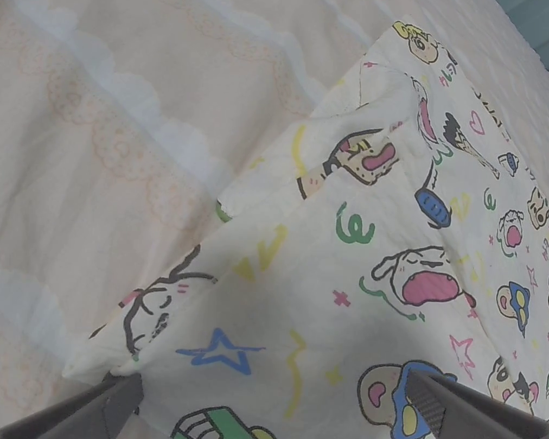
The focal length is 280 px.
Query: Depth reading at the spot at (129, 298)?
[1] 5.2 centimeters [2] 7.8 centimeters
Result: 2
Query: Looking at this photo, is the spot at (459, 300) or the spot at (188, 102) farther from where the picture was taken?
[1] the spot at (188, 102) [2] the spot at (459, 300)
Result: 2
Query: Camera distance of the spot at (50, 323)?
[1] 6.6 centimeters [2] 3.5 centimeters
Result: 1
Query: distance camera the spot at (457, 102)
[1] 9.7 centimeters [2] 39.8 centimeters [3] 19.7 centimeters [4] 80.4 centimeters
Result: 3
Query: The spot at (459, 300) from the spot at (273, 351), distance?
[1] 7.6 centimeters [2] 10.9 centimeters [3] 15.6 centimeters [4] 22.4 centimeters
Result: 2
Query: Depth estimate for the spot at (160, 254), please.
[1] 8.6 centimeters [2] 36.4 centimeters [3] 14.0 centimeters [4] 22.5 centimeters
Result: 1
